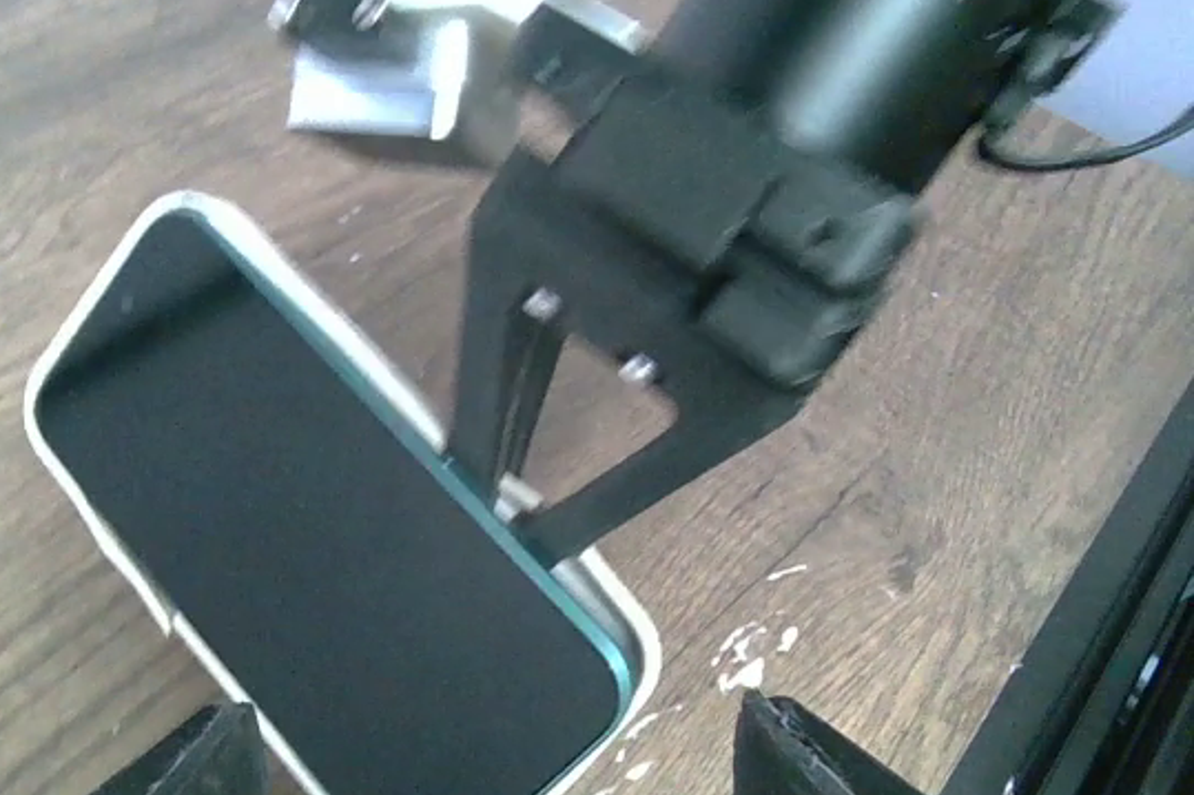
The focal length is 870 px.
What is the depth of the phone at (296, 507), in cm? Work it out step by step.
Actual size ≈ 14.9 cm
Opposite edges: (91, 287), (560, 791)
Apparent size = √((560 - 91)² + (791 - 287)²) = 688 px
Depth = focal length · actual size / apparent size = 870 · 14.9 / 688 = 18.8 cm
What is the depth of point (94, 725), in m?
0.26
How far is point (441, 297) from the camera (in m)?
0.36
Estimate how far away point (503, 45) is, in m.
0.17
